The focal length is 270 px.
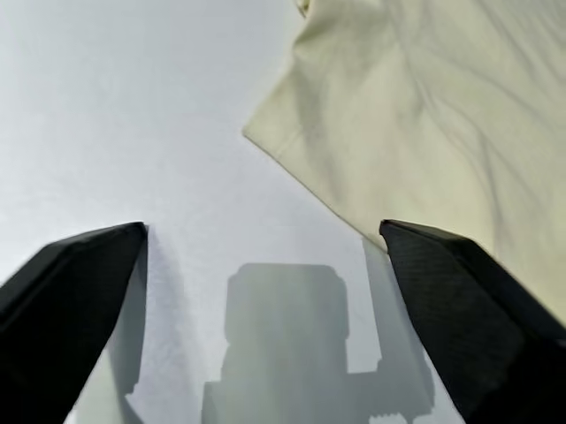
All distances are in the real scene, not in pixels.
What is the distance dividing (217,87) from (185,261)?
0.08 m

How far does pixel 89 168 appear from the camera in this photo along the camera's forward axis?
103 mm

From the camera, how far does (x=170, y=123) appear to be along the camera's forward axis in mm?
115

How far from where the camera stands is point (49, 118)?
0.10 metres

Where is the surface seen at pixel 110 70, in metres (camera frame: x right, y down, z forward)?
(-0.073, -0.066, 0.115)

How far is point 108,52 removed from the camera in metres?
0.12

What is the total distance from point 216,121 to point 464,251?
10.6cm

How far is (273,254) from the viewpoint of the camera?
0.359ft

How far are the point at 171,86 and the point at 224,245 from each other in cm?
7.5

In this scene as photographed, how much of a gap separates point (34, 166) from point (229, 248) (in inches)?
3.04

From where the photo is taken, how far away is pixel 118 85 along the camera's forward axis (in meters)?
0.11

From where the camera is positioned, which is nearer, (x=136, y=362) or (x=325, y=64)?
(x=136, y=362)

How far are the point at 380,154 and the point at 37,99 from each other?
15.0 centimetres

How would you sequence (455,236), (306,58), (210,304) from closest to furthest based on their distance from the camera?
(455,236) < (210,304) < (306,58)

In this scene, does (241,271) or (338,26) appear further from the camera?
(338,26)

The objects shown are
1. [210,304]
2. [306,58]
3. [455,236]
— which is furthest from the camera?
[306,58]

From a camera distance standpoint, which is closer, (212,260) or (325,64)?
(212,260)

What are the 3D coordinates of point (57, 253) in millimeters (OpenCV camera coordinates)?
(-52, 7, 63)

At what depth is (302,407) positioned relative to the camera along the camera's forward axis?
96mm

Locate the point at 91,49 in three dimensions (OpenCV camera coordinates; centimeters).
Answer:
(-8.3, -7.5, 11.5)

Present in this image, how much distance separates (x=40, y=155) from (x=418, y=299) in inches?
5.53

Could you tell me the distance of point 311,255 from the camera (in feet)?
0.37

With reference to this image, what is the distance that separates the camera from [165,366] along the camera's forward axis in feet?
0.29
